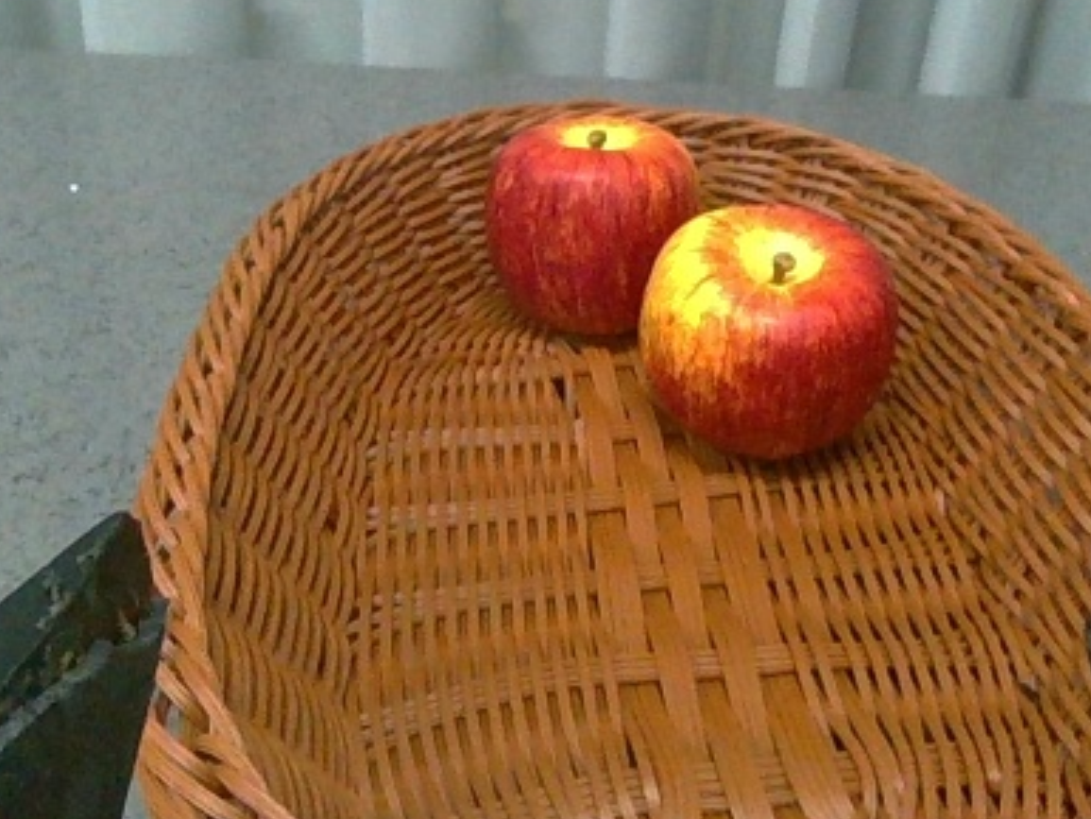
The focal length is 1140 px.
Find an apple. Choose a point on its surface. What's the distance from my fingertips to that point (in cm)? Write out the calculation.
Where the fingertips would meet: pixel (600, 526), depth ~ 10.2 cm
Apple: pixel (769, 315), depth ~ 29.2 cm
Forward = object depth - fingertip depth = 29.2 - 10.2 = 19.0 cm
Right of the fingertips ~ 6.0 cm
Down from the fingertips ~ -1.4 cm
Straight-line distance = sqrt(forward**2 + right**2 + down**2) = sqrt(19.0**2 + 6.0**2 + (-1.4)**2) = 20.0 cm
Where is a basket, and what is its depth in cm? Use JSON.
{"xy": [531, 670], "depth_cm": 26.1}
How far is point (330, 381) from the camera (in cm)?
32.9
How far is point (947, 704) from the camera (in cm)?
25.5
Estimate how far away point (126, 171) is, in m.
0.52
